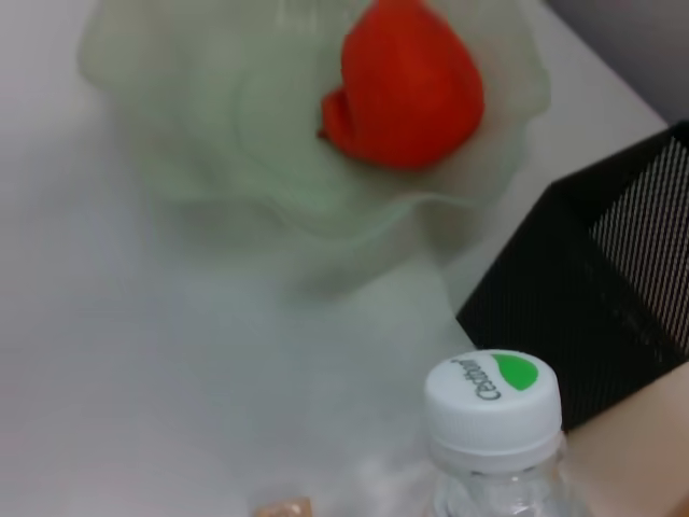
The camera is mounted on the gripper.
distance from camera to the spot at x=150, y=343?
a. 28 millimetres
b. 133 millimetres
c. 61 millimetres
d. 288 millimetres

d. 288 millimetres

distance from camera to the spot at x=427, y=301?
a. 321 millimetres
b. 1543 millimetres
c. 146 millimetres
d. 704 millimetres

a. 321 millimetres

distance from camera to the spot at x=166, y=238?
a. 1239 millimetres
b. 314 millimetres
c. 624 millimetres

b. 314 millimetres

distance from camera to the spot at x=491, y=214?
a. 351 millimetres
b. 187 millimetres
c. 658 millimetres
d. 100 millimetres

a. 351 millimetres

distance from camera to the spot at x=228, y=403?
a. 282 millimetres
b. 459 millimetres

a. 282 millimetres

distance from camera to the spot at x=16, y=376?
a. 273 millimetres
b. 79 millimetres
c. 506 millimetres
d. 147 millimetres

a. 273 millimetres

